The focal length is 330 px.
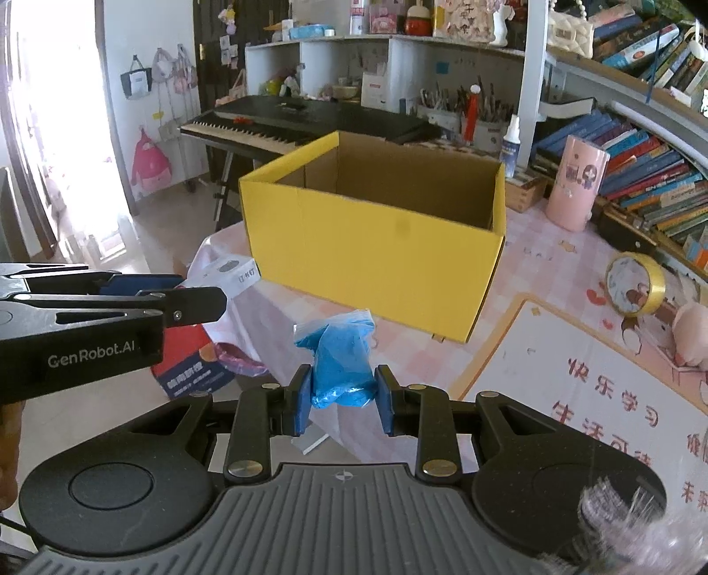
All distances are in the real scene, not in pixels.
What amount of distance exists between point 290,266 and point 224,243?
14.0 cm

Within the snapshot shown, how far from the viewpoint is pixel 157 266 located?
1.64 metres

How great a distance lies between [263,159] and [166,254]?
4.236 feet

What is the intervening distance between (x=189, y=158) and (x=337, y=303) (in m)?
2.47

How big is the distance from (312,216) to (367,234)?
51 millimetres

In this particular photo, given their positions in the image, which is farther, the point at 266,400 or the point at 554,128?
the point at 554,128

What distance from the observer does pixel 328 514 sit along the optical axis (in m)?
0.04

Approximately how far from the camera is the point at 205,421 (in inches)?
3.03

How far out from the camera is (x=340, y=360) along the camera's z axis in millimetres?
136

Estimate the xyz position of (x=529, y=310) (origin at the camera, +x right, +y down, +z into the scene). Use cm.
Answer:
(20.8, 1.8, 32.6)

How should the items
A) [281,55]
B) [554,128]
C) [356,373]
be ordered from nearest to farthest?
[356,373]
[554,128]
[281,55]

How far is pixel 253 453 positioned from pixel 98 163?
112.56 inches

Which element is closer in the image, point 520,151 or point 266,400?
point 266,400

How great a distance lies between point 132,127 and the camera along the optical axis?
5.825 feet

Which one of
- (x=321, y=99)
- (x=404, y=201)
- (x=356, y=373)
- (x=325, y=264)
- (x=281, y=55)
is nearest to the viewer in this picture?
(x=356, y=373)

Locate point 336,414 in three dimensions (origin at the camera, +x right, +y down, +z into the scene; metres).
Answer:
(-0.006, 0.130, 0.341)

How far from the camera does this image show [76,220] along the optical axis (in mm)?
2095

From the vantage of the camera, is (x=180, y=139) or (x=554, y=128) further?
(x=180, y=139)

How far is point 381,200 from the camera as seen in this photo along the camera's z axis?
0.47 meters

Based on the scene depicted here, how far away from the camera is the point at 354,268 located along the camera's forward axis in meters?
0.29

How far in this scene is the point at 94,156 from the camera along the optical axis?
1.85 m

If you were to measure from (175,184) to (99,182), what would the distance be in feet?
2.27

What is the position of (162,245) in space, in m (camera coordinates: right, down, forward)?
(-1.103, -0.294, 1.793)
